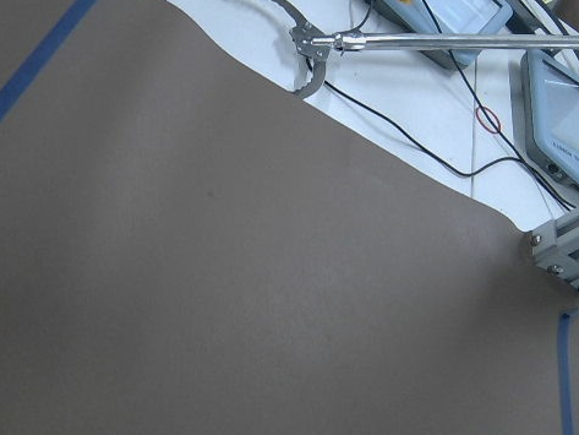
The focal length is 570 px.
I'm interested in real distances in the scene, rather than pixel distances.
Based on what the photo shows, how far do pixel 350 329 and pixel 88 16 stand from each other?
0.249m

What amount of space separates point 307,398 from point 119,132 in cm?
17.9

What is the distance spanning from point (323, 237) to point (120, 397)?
161 millimetres

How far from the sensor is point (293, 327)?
0.313m

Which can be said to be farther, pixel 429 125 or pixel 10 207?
pixel 429 125

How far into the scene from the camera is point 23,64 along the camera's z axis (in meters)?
0.308

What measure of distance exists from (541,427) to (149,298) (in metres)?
0.266

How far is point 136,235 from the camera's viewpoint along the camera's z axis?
29.2 cm

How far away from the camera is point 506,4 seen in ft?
2.722

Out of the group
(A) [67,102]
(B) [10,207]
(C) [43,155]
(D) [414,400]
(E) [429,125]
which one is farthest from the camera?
(E) [429,125]

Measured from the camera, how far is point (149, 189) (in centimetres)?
31.0

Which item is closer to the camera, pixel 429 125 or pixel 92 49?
pixel 92 49

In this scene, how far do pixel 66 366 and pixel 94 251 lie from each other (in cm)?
5.9

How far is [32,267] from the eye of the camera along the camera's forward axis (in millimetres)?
257

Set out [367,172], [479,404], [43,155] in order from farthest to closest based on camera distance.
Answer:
1. [367,172]
2. [479,404]
3. [43,155]

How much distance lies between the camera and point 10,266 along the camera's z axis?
252mm

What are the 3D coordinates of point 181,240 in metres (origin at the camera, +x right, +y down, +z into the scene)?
(-0.058, 0.013, 0.305)

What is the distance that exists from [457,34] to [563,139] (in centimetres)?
20.2

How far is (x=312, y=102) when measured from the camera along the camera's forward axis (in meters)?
0.591

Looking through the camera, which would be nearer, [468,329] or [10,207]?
[10,207]

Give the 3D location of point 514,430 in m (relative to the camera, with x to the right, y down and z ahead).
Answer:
(0.139, 0.132, 0.358)

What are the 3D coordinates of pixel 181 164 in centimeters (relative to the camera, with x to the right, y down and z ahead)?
(-6.3, -3.1, 33.0)

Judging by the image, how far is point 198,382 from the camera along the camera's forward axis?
0.887ft
